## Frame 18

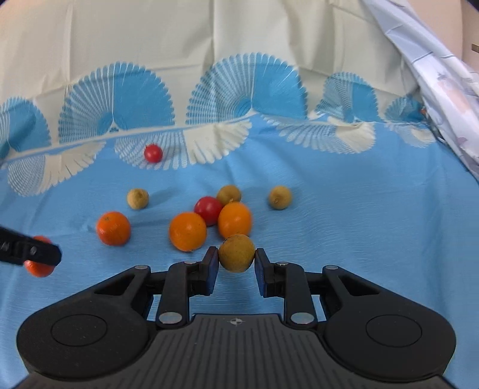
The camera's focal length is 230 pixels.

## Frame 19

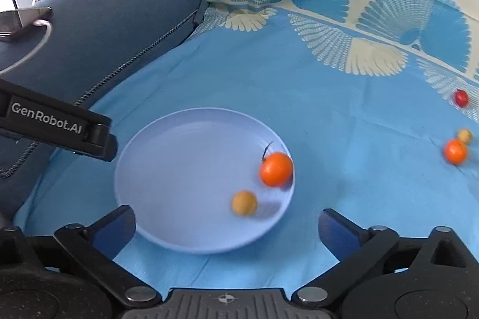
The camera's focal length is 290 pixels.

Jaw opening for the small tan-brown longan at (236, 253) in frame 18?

2.3 cm wide.

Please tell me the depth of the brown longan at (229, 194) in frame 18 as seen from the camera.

Maybe 24.1 cm.

